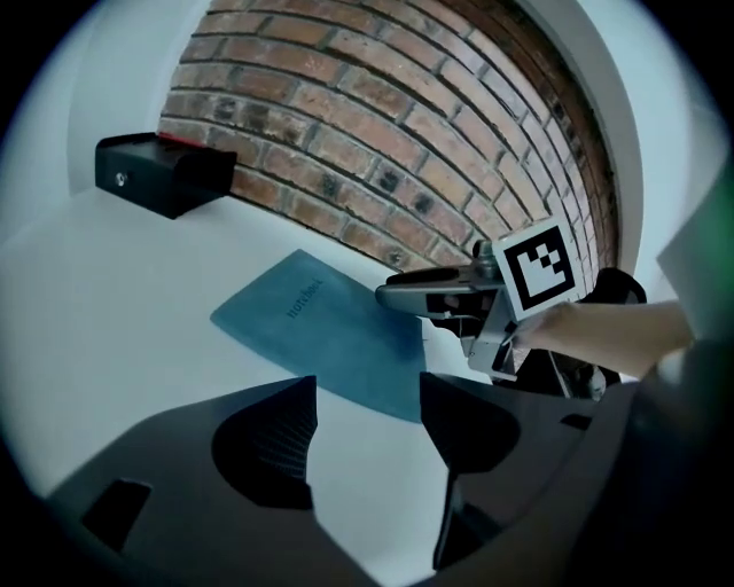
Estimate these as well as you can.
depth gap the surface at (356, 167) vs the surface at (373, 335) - 5.8 cm
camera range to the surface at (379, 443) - 11.5 cm
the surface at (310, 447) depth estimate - 9.2 cm
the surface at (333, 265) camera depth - 26.8 cm
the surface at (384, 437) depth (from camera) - 12.1 cm
